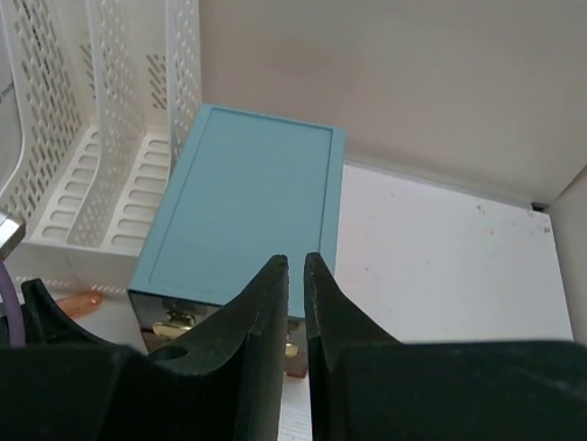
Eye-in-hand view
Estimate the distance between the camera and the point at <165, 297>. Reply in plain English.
About 36.8 centimetres.
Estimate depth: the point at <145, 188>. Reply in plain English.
Maybe 60.3 centimetres.
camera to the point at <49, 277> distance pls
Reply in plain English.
Maybe 49.6 centimetres.
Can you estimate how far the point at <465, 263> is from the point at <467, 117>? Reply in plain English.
Roughly 19.2 centimetres in a straight line.
